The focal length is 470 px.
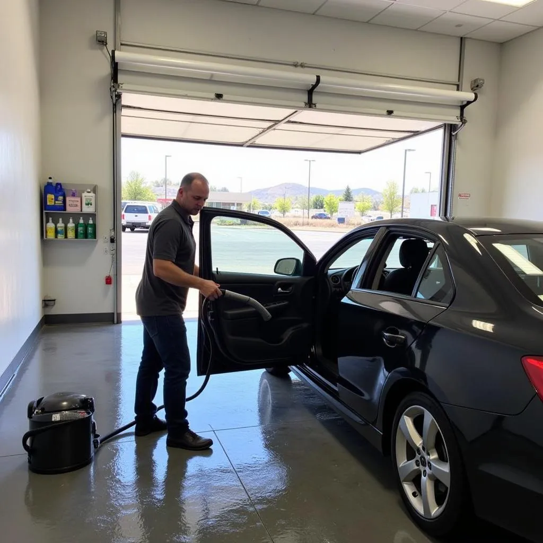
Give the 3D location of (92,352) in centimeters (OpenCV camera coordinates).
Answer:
(-188, 85, 489)

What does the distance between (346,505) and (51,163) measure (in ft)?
17.9

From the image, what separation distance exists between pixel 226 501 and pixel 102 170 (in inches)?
193

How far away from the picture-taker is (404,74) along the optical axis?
7.02 m

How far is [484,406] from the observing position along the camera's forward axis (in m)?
1.70

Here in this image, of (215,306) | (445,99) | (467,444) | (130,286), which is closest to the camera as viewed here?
(467,444)

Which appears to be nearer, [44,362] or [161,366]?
[161,366]

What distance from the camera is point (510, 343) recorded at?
1.67 metres

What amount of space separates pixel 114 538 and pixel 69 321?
181 inches

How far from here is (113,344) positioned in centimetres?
523

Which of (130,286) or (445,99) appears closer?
(445,99)

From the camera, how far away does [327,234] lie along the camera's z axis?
13.7 metres

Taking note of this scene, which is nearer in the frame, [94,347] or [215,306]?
[215,306]

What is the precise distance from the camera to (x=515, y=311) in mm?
1775

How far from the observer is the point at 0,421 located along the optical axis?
10.4ft

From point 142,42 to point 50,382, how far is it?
4.37m

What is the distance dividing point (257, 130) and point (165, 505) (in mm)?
7208

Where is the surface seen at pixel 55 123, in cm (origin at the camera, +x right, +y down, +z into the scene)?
(-272, -187, 589)

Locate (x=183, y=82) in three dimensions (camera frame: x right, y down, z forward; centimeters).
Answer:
(-116, -248, 612)

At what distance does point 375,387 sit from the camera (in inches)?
95.2

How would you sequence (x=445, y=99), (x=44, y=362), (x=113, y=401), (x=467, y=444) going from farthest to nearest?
1. (x=445, y=99)
2. (x=44, y=362)
3. (x=113, y=401)
4. (x=467, y=444)

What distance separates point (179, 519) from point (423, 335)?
4.65 feet

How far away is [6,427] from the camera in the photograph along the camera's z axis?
3.11m
